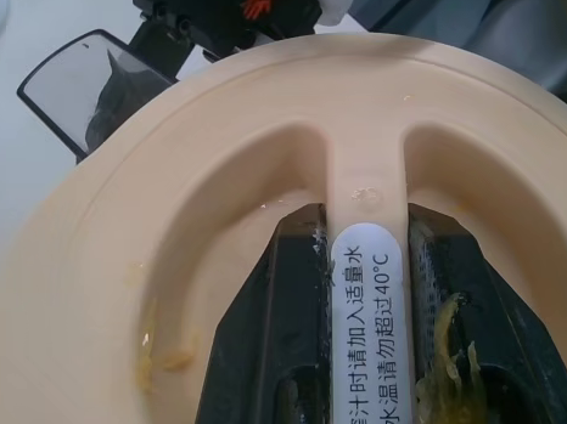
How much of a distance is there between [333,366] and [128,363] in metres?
0.037

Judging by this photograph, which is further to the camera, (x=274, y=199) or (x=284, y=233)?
(x=274, y=199)

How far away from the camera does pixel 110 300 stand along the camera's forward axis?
0.095 meters

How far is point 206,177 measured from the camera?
0.332 feet

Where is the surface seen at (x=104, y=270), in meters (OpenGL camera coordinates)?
(-0.035, -0.011, -0.099)

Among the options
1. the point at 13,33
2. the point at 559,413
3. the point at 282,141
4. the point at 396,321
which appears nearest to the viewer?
the point at 559,413

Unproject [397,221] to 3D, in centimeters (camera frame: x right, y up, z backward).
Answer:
(2.1, -0.2, -8.6)

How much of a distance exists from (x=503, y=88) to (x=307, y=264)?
0.067 m

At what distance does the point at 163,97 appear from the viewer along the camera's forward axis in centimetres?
11.5

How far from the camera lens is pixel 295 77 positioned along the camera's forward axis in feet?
0.364

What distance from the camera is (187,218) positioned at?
10.2 cm

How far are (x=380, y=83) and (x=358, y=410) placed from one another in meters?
0.069

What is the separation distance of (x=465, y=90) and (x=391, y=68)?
0.018 metres

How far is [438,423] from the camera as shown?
6.9 centimetres

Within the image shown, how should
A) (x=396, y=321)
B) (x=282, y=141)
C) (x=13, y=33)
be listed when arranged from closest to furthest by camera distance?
(x=396, y=321), (x=282, y=141), (x=13, y=33)

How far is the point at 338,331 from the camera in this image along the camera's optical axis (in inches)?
3.11

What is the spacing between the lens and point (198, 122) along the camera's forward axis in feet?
0.351

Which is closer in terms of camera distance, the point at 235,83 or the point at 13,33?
the point at 235,83

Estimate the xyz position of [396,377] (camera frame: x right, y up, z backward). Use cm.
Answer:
(1.8, -2.6, -7.6)

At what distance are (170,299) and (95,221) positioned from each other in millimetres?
23

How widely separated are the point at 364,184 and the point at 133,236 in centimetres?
4.8

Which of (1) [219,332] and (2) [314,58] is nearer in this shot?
(1) [219,332]

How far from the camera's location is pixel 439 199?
0.112 m
